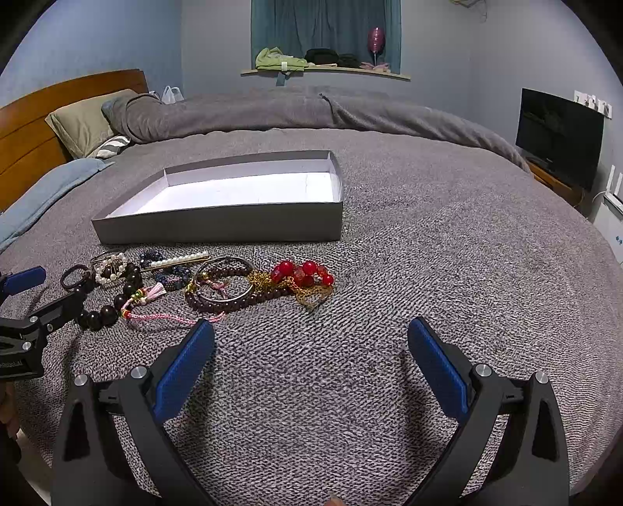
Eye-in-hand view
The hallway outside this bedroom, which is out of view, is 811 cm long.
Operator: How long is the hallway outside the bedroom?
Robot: The hallway is 811 cm long.
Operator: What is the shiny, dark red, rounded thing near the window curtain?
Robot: A balloon
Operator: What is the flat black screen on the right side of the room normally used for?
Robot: Watching shows or videos
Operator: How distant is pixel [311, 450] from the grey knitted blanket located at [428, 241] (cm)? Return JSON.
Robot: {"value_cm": 18.6}
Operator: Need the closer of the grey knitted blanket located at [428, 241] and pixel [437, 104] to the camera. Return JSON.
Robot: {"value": "grey knitted blanket located at [428, 241]"}
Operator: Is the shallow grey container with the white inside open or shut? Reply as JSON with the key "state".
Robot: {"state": "open"}
